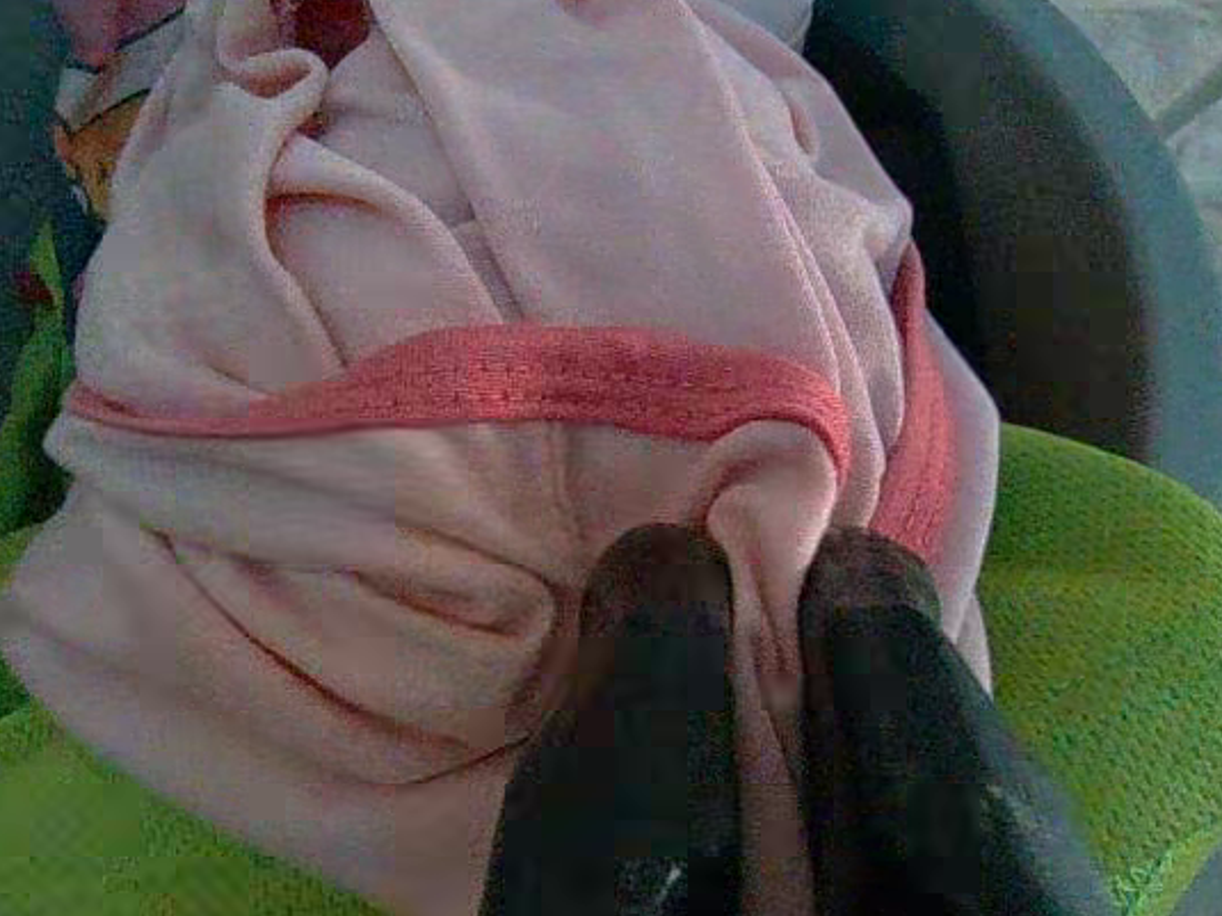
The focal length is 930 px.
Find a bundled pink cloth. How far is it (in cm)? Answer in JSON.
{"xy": [492, 293], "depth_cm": 11.1}
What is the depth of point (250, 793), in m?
0.097
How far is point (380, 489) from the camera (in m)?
0.098
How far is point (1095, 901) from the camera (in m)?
0.058
